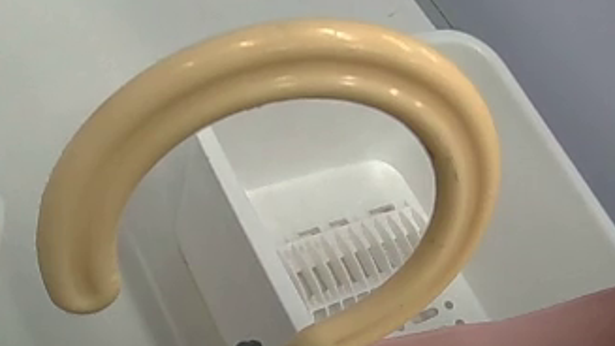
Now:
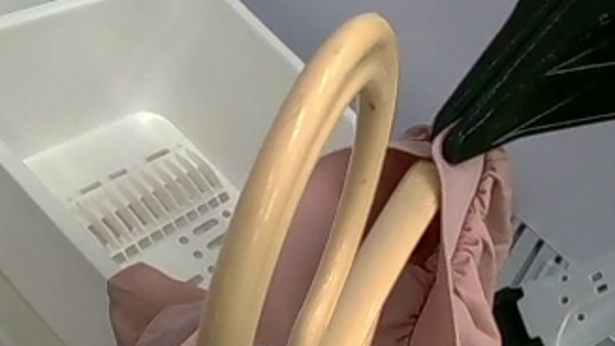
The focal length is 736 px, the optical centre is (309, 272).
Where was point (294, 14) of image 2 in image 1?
[552, 77]
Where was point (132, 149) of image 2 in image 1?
[358, 199]
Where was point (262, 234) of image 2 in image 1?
moved
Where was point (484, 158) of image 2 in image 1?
moved
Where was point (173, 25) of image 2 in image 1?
hidden
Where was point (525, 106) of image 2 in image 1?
moved
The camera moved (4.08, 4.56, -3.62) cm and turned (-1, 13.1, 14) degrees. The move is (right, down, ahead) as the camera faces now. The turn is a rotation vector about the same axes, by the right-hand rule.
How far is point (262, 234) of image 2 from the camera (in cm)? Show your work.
Match in image 1: it moved, so can't triangulate
Estimated depth ≈ 9.3 cm
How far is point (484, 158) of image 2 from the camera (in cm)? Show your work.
Match in image 1: it moved, so can't triangulate
Estimated depth ≈ 24.2 cm
